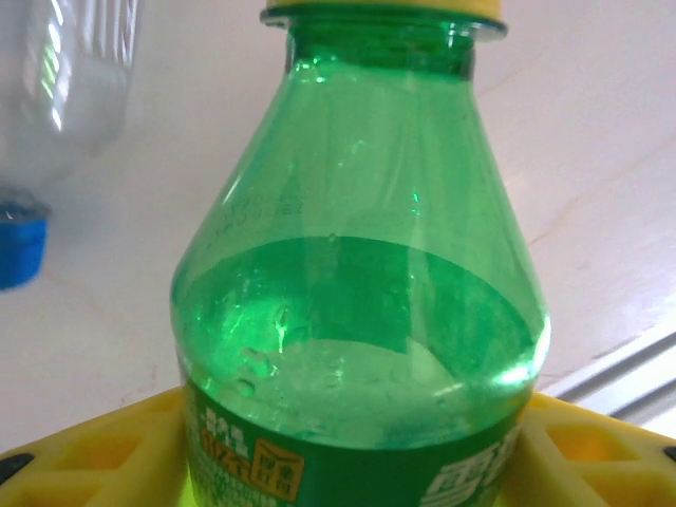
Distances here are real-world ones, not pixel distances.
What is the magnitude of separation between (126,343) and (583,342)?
209 millimetres

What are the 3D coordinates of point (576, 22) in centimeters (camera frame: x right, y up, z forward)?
(9.1, 8.8, 15.8)

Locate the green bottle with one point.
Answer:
(359,318)

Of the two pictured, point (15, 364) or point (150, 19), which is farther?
point (15, 364)

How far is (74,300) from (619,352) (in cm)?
25.0

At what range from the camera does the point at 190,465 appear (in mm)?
72

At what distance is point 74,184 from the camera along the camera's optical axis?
0.142 m

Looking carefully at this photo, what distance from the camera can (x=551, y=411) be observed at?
2.97 inches

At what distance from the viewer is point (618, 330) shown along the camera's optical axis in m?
0.206

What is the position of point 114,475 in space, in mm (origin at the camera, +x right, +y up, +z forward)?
(-32, -32, 59)

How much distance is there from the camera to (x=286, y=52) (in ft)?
0.433

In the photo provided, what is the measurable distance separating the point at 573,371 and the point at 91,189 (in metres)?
0.229

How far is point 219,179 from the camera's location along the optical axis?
5.92 inches

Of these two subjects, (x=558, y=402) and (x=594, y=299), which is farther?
(x=594, y=299)

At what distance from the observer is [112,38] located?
132 mm

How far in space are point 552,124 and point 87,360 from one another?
0.684ft

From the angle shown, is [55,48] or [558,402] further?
[55,48]

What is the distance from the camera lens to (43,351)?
156 mm
